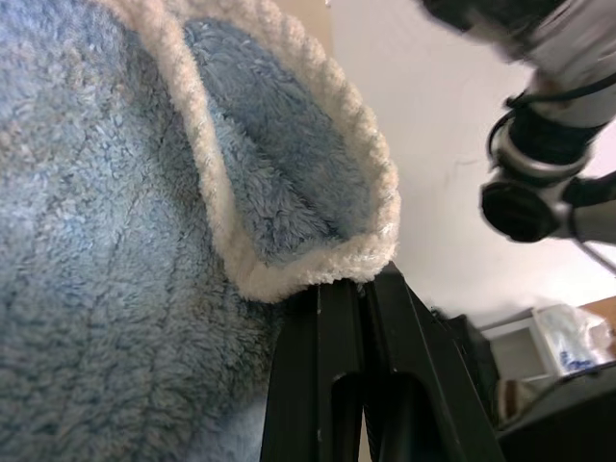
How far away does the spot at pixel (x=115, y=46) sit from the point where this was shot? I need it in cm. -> 8.4 cm
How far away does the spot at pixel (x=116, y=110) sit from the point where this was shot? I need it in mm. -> 83 mm
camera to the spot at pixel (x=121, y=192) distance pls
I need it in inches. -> 3.2 in
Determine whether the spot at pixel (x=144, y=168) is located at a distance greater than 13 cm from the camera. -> no
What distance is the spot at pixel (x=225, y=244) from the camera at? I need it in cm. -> 8.6 cm
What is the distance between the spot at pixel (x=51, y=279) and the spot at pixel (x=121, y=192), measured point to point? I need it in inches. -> 0.9 in
